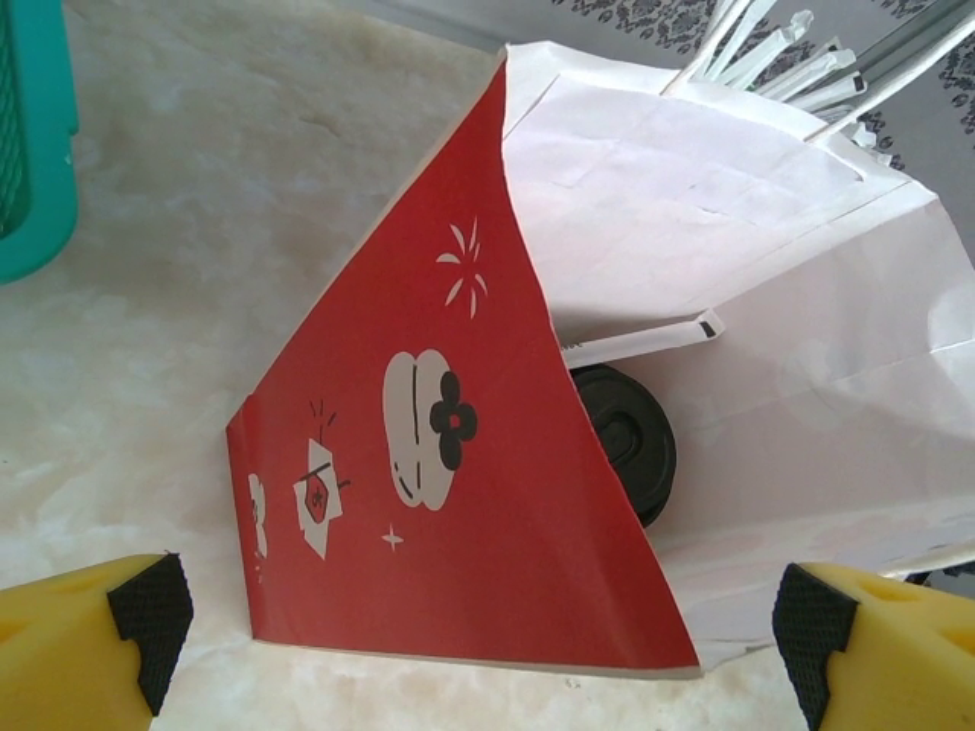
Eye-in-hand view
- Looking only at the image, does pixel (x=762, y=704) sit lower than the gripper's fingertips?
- Yes
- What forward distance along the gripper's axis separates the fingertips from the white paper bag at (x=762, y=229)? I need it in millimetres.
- 172 mm
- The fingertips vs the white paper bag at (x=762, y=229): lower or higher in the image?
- Lower
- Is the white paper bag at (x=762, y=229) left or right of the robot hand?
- Right
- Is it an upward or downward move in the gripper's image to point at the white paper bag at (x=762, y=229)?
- Up
